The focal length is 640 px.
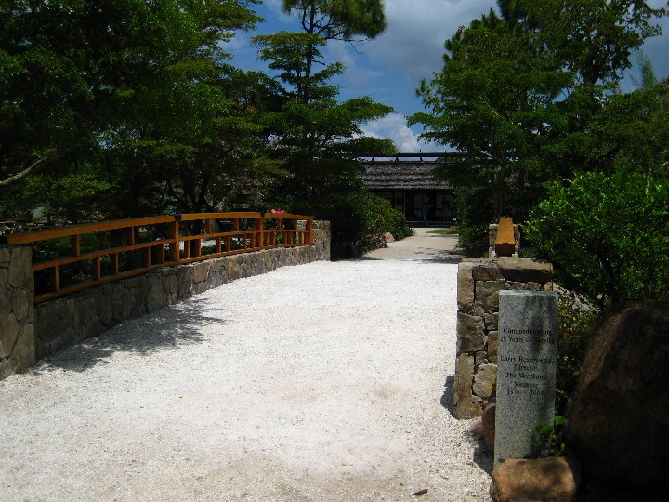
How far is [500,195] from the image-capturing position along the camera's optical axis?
16.7 meters

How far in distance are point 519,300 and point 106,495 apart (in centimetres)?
264

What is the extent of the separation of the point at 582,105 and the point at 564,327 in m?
12.8

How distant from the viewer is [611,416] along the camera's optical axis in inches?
131

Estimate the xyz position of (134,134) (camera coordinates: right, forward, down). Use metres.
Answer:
(-4.33, 13.83, -2.52)

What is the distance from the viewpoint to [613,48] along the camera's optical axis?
19.0 metres

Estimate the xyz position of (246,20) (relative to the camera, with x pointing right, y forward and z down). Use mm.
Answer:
(-2162, 15785, -5660)

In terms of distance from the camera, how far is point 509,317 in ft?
12.4

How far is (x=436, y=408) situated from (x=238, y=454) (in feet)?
5.61

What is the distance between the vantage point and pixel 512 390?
3.83 m

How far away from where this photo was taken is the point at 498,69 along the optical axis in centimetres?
1584

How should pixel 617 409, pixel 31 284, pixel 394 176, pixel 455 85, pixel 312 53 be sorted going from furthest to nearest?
pixel 394 176 > pixel 312 53 > pixel 455 85 > pixel 31 284 > pixel 617 409

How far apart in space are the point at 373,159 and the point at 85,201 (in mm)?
23253

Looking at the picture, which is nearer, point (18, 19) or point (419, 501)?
point (419, 501)

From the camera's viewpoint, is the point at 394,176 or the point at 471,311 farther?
the point at 394,176

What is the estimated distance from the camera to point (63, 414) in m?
4.86

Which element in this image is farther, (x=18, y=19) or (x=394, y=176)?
(x=394, y=176)

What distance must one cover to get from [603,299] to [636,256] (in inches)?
16.4

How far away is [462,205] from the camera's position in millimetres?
24474

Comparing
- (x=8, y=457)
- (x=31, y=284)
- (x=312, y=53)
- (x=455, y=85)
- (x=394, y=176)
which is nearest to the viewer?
(x=8, y=457)

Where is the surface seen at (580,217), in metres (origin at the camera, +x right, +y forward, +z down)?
(1.61, 4.21, -0.22)

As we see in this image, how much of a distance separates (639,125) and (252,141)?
887 centimetres

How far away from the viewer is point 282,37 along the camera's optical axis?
1756 centimetres
